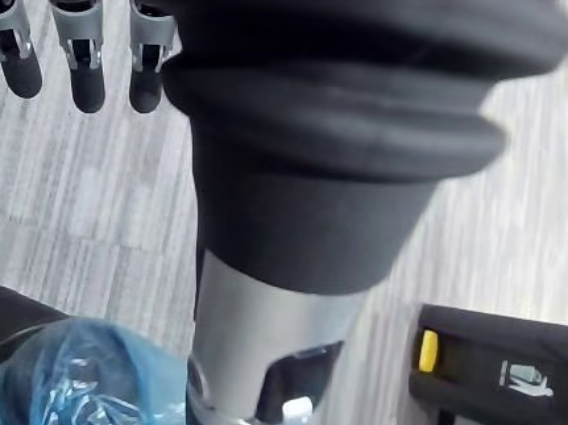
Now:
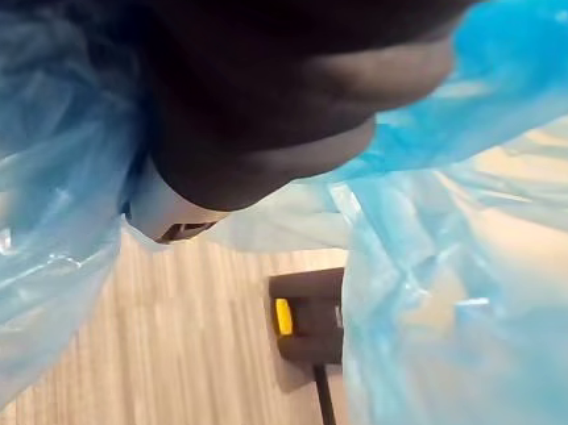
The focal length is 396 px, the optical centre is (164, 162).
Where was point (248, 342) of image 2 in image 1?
[380, 363]
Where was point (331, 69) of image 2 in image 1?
moved
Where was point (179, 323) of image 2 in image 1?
hidden
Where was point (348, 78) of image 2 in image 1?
moved
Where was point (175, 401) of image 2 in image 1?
hidden
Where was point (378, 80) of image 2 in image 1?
out of view
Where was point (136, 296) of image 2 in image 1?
hidden
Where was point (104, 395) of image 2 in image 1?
hidden
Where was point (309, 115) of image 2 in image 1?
out of view
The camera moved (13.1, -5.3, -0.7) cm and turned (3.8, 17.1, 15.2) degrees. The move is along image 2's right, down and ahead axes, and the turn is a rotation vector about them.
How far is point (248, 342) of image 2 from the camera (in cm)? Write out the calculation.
In image 1: (380, 363)
Lens distortion: small
Without the rotation = (380, 363) rotated by (-3.8, -17.1, -15.2) degrees = (292, 326)
Shift in x = 292 - 248 = 44 px
Pixels from centre = 292 - 164 = 128 px
Depth = (focal length × move right - pixels from centre × move ahead) / shift = (396 × 13.1 - 128 × (-0.7)) / 44 = (5187.6 - (-89.6)) / 44 = 5277.2 / 44 = 119.9 cm
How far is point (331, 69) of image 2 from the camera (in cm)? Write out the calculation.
In image 1: it moved, so can't triangulate
Estimated depth ≈ 6.6 cm
